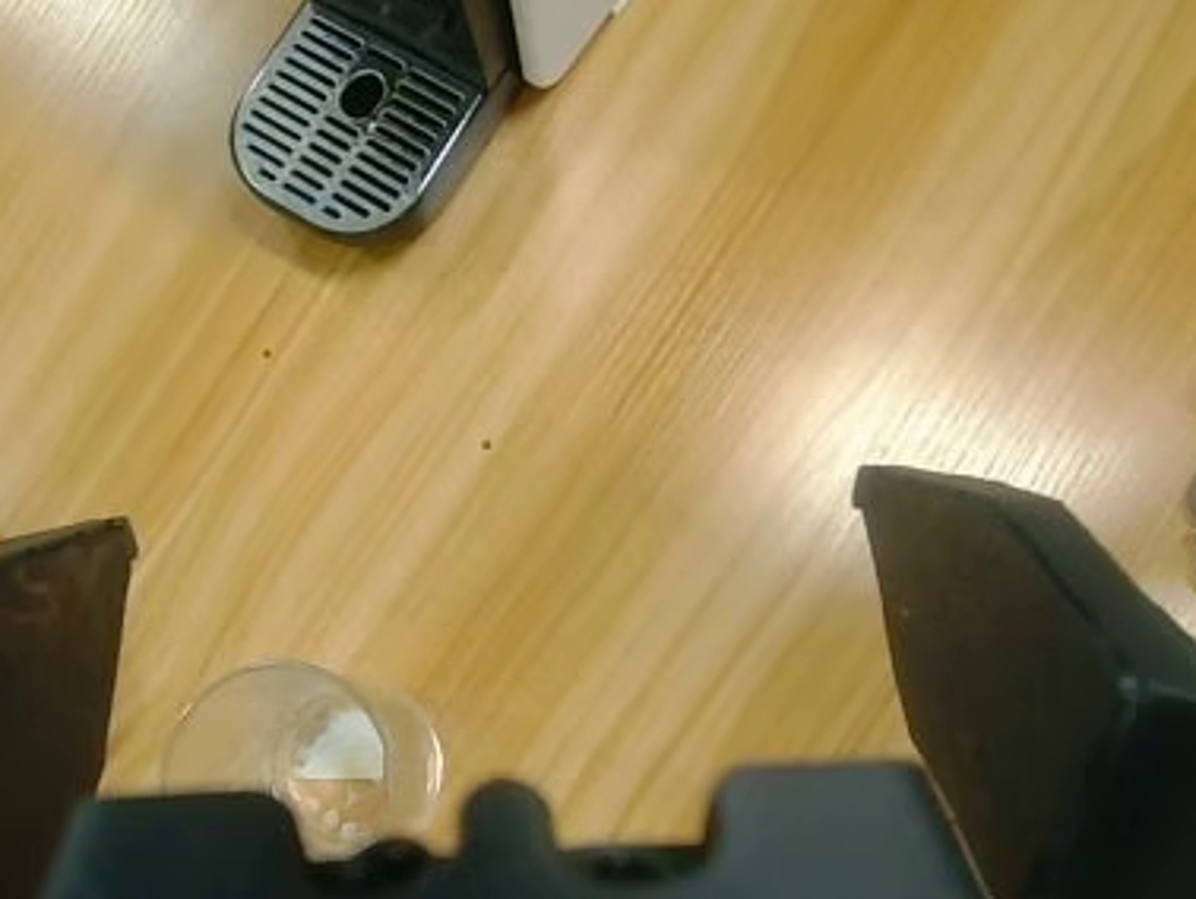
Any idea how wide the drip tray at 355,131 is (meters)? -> 0.086 meters
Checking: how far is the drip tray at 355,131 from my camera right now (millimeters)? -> 350 millimeters
